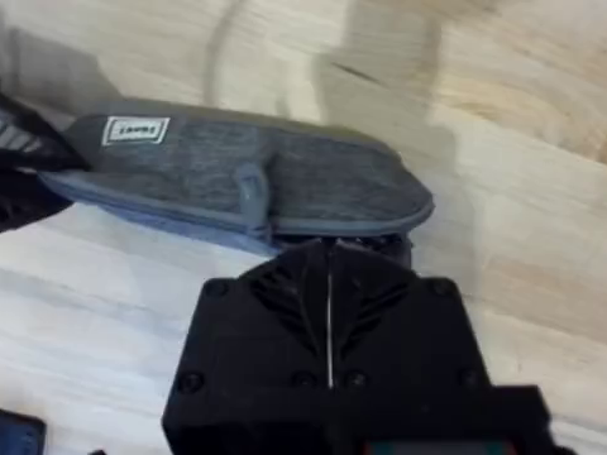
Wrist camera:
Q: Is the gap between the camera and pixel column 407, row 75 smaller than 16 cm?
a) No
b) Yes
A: a
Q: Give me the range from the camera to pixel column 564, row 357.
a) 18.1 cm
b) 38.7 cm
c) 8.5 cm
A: b
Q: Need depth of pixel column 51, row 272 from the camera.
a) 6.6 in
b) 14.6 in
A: b
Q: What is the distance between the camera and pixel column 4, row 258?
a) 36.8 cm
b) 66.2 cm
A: a
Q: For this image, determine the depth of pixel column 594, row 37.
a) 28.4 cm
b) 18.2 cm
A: a
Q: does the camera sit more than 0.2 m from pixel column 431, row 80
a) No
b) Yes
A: b
